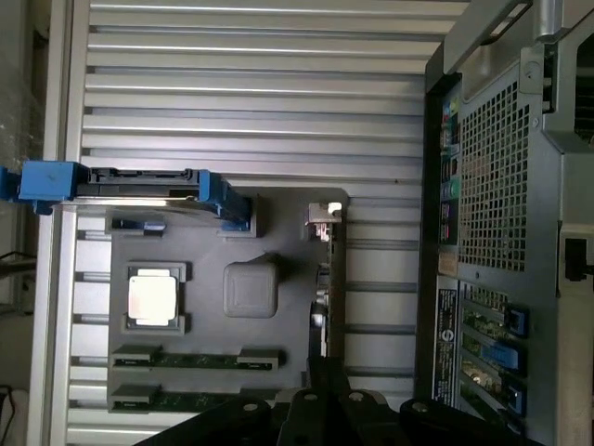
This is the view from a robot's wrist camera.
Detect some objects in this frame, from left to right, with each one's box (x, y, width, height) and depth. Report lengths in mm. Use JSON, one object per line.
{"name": "gray parts tray", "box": [108, 189, 239, 206], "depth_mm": 332}
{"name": "green RAM module", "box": [110, 345, 169, 26], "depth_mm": 308}
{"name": "green RAM module", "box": [111, 391, 127, 22], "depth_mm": 318}

